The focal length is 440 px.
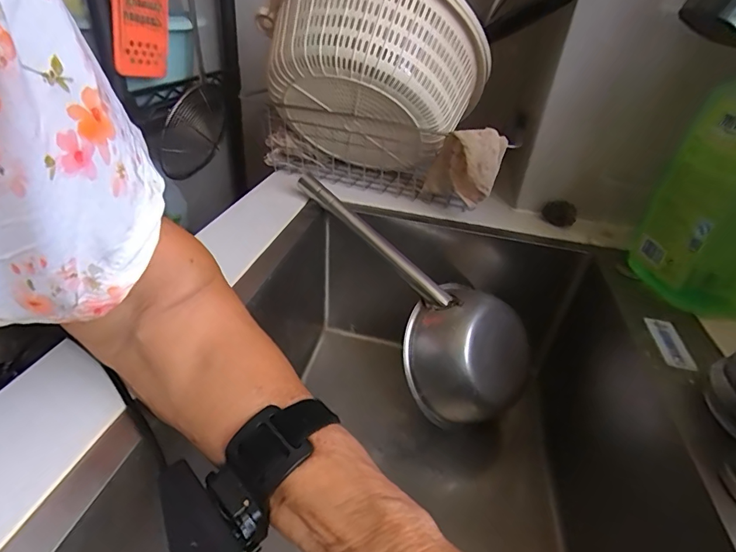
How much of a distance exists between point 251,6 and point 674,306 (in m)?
0.801

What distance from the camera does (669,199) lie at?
0.493m

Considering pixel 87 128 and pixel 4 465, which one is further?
pixel 4 465

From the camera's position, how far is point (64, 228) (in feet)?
0.600

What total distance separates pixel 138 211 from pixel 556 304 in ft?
1.820

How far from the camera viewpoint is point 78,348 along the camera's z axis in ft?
1.050

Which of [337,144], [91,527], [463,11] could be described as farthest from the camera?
[337,144]

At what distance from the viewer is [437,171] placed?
0.602 meters

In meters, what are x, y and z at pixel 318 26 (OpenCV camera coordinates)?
(-0.057, -0.285, 0.501)

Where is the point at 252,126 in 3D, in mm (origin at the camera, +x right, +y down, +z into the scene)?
(-233, -300, 879)

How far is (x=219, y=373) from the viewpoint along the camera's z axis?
0.813 feet

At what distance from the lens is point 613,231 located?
61.7cm

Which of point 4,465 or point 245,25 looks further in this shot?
point 245,25

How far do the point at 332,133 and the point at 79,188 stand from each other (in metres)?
0.477

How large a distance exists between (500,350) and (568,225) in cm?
22.9

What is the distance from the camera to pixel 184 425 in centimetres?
25.2

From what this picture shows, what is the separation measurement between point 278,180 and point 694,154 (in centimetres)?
52.7

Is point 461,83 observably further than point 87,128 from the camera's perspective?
Yes

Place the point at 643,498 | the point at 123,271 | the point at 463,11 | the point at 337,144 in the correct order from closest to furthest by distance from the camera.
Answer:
the point at 123,271 < the point at 643,498 < the point at 463,11 < the point at 337,144

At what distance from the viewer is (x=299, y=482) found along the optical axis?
0.211 m

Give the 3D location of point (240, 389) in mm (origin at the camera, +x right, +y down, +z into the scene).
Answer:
(-70, 63, 242)

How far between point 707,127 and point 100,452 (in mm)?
588

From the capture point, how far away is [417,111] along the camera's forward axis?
0.540 m
